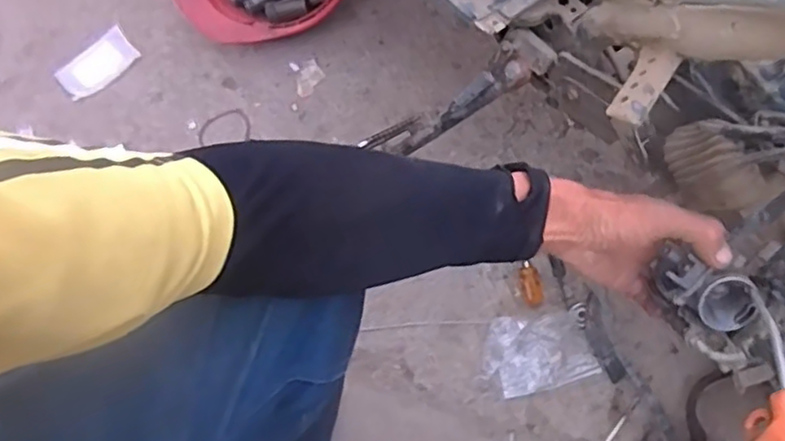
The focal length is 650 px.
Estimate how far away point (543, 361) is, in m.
0.803
